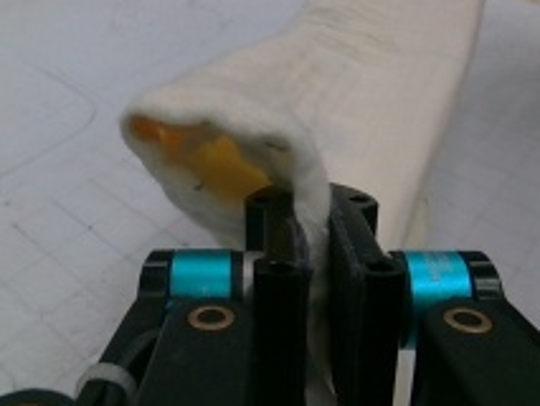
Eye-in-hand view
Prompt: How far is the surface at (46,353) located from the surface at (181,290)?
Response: 12.1 centimeters

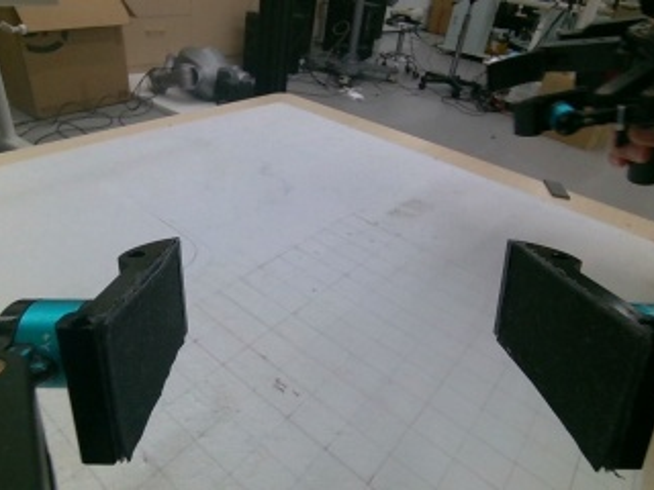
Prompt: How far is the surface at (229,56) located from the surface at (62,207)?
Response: 326.5 centimeters

